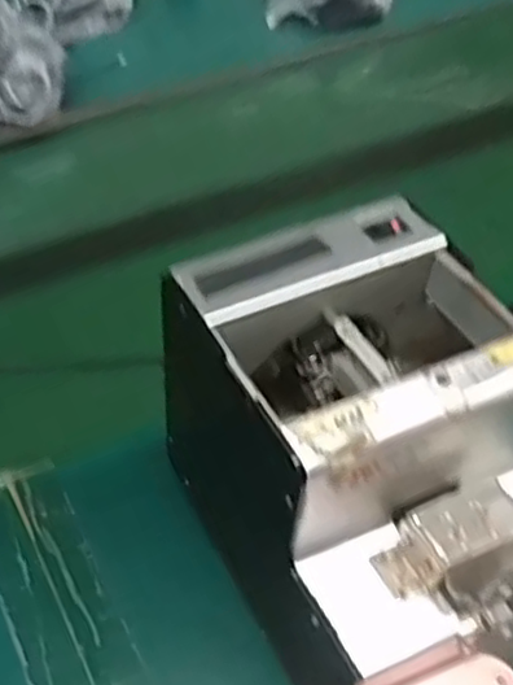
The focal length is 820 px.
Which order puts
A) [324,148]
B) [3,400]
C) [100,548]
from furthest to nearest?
[324,148]
[3,400]
[100,548]

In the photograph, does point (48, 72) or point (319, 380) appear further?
point (48, 72)

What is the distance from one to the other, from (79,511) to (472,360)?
0.231 m

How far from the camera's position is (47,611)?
0.403 meters

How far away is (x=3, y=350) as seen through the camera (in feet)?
2.119

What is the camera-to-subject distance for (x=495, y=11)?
1.018 m

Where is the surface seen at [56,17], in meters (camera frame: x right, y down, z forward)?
(-0.210, -0.334, 0.893)

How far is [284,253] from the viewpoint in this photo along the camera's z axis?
0.384m

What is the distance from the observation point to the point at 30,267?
0.672m

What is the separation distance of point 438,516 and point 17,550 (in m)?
0.226

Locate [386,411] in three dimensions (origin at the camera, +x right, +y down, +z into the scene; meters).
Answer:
(0.049, 0.027, 0.317)

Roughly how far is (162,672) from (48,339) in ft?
1.173

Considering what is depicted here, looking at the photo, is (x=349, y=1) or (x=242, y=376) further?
(x=349, y=1)

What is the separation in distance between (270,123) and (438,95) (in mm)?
161

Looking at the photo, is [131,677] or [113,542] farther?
[113,542]

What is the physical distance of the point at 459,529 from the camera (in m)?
0.331

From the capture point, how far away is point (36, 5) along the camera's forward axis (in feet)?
2.909

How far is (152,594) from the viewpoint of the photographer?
0.413 metres

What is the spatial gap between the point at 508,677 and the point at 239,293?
0.200 meters

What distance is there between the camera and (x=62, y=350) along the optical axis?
2.238 feet

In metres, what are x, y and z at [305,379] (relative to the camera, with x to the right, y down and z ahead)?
(0.023, 0.019, 0.409)

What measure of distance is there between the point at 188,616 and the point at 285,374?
13.2 cm

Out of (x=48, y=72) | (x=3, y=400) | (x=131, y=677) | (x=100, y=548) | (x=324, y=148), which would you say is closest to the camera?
(x=131, y=677)
